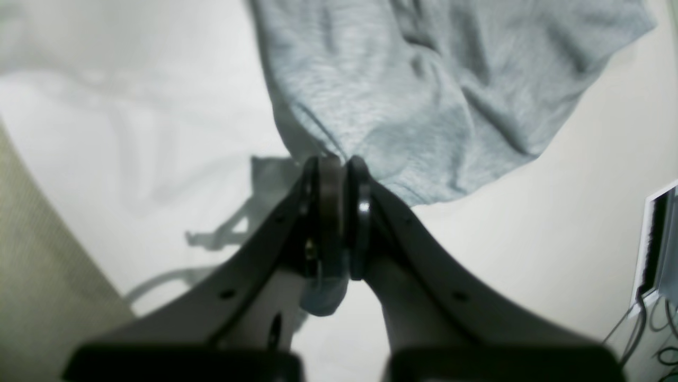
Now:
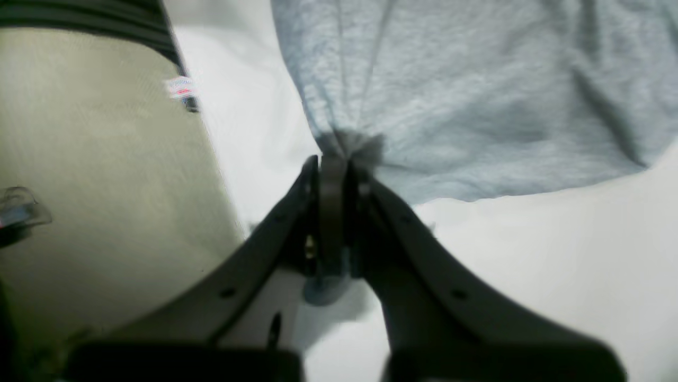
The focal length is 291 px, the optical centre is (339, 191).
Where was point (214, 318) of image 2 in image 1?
on the gripper
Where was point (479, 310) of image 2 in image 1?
on the gripper
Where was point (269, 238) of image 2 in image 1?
on the gripper
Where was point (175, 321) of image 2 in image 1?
on the gripper
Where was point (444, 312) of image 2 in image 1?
on the gripper
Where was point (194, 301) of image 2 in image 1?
on the gripper
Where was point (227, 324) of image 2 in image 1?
on the gripper
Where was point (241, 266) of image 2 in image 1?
on the gripper
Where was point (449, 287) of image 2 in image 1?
on the gripper
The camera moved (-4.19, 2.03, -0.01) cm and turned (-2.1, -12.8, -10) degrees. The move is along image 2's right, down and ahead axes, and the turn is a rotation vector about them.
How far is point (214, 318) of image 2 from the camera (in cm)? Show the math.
Same point in image 1: it moves with the camera, so can't triangulate
Depth by eye: about 5.2 cm
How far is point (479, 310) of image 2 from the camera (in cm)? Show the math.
Same point in image 1: it moves with the camera, so can't triangulate
Depth by eye: about 5.4 cm
